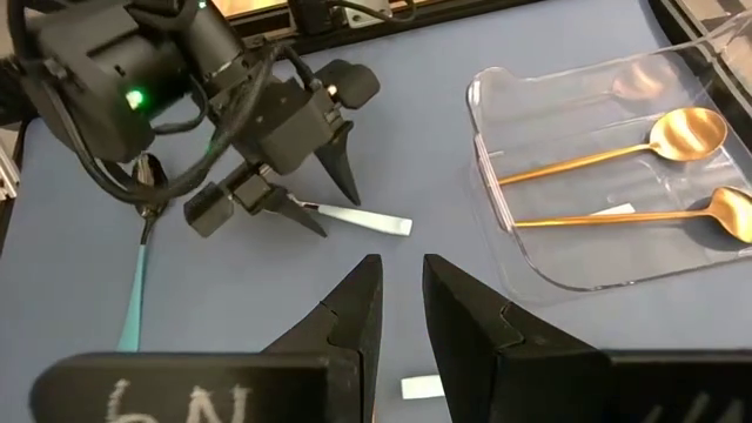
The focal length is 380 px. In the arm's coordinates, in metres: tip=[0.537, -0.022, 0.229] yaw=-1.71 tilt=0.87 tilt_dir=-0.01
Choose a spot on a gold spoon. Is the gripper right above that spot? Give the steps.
Gold spoon: at (690, 131)
Where the gripper would land: (429, 364)
Offset right in the image: about 0.243 m
Offset up in the image: about 0.184 m
Image right, in the arm's axes = (cos(yaw), sin(yaw)) = (cos(-1.71), sin(-1.71)) = (-0.139, -0.990)
Image up, in the arm's axes = (-sin(yaw), cos(yaw)) = (0.990, -0.139)
Move = offset right * image right + offset up * image up = 0.243 * (-0.139, -0.990) + 0.184 * (0.990, -0.139) = (0.148, -0.266) m
New position = tip + move = (0.537, -0.022) + (0.148, -0.266) = (0.685, -0.288) m
Length of the move = sqrt(0.148^2 + (-0.266)^2) = 0.304 m
Lined up (within 0.02 m)? 0.304 >= 0.02, so no
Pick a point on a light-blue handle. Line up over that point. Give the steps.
Light-blue handle: at (129, 342)
Where the gripper would land: (429, 364)
Offset right in the image: about -0.257 m
Offset up in the image: about 0.020 m
Image right, in the arm's axes = (cos(yaw), sin(yaw)) = (cos(-1.71), sin(-1.71)) = (-0.139, -0.990)
Image up, in the arm's axes = (-sin(yaw), cos(yaw)) = (0.990, -0.139)
Move = offset right * image right + offset up * image up = -0.257 * (-0.139, -0.990) + 0.020 * (0.990, -0.139) = (0.056, 0.252) m
New position = tip + move = (0.537, -0.022) + (0.056, 0.252) = (0.593, 0.230) m
Length of the move = sqrt(0.056^2 + 0.252^2) = 0.258 m
Already lined up (within 0.02 m)? 0.258 >= 0.02, so no
